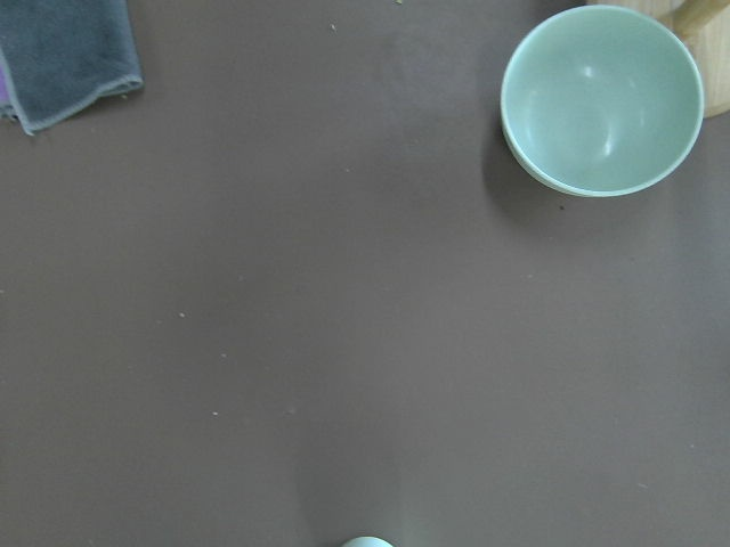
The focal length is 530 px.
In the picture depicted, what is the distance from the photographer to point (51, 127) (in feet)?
1.423

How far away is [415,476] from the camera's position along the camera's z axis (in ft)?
1.303

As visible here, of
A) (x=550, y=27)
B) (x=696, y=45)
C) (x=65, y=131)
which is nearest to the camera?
(x=550, y=27)

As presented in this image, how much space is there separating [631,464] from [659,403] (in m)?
0.050

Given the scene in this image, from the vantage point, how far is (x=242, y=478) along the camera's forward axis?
40.4 cm

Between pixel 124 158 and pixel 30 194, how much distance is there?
0.084m

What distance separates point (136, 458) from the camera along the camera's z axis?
1.342ft

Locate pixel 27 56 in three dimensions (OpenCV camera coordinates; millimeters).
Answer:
(-277, -177, 429)

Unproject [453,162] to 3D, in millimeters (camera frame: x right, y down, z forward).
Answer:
(68, -86, 414)

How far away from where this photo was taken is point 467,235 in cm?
40.9

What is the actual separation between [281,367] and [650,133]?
1.058 ft

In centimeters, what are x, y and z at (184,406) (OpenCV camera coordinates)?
(-14.2, 10.5, 41.0)

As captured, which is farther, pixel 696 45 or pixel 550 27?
pixel 696 45

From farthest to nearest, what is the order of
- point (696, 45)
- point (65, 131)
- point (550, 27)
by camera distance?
point (65, 131) → point (696, 45) → point (550, 27)

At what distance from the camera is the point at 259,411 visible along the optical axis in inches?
16.02

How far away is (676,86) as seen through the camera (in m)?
0.363

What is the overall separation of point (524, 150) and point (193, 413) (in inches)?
12.59

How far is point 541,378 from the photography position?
39.8cm

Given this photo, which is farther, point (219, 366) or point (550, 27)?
point (219, 366)

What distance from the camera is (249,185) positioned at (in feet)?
1.382

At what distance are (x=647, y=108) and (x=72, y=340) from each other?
0.472 meters

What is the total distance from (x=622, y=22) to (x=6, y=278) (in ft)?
1.658

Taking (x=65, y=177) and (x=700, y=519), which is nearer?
(x=700, y=519)
